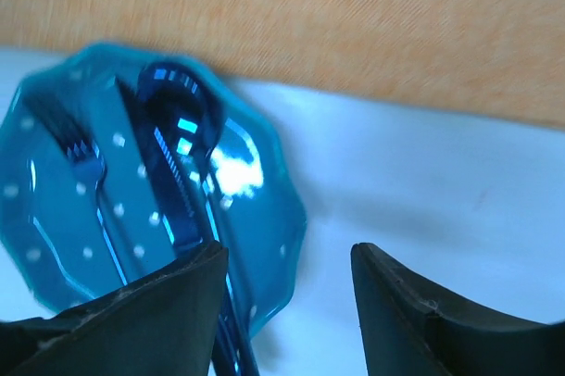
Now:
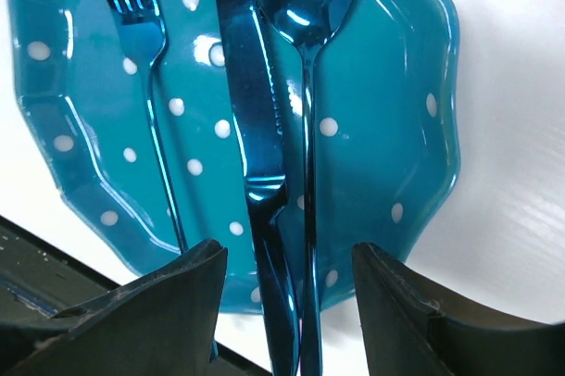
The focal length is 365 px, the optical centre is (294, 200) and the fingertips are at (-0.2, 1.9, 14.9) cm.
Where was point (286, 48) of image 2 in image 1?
[186, 159]
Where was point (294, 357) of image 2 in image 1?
out of view
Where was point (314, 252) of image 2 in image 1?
[235, 295]
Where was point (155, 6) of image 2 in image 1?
[96, 148]
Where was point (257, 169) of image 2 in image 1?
[182, 241]
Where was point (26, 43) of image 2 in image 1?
[1, 187]
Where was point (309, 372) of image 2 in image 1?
out of view
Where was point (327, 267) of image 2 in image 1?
[250, 302]
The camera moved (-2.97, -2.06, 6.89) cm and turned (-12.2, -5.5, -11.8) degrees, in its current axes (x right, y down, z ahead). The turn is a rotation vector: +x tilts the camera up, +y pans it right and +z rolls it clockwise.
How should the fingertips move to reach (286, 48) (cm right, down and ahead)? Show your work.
Match in image 1: (186, 159)
Lens distortion: small
Corrected for the turn = (186, 159) rotated by (12.2, 5.5, 11.8) degrees = (237, 61)
Disparity in x = 237 - 286 = -49 px
Pixels from centre = 237 - 294 = -57 px
Depth = (focal length * move right - pixels from centre * move ahead) / disparity = (365 * (-2.97) - (-57) * 6.89) / (-49) = (-1084.05 - (-392.73)) / (-49) = -691.32 / (-49) = 14.1 cm
Right of the camera = (x - centre x) * depth / focal length = (286 - 294) * 14.1 / 365 = -0.3 cm
Down from the camera = (y - centre y) * depth / focal length = (48 - 200) * 14.1 / 365 = -5.9 cm
Offset = (right, down, depth) - fingertips = (-0.3, -5.9, 14.1) - (-0.2, 1.9, 14.9) = (-0.1, -7.8, -0.8) cm
Would closing now pinch that exact spot? no
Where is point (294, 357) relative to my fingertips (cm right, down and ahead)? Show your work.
Match in image 1: out of view, so can't triangulate
Depth by eye: about 17.5 cm
Right of the camera = (x - centre x) * depth / focal length = (294 - 294) * 17.5 / 365 = 0.0 cm
Down from the camera = (y - centre y) * depth / focal length = (357 - 200) * 17.5 / 365 = 7.5 cm
Offset = (right, down, depth) - fingertips = (0.0, 7.5, 17.5) - (-0.2, 1.9, 14.9) = (0.2, 5.6, 2.6) cm
Would closing now pinch that exact spot? no
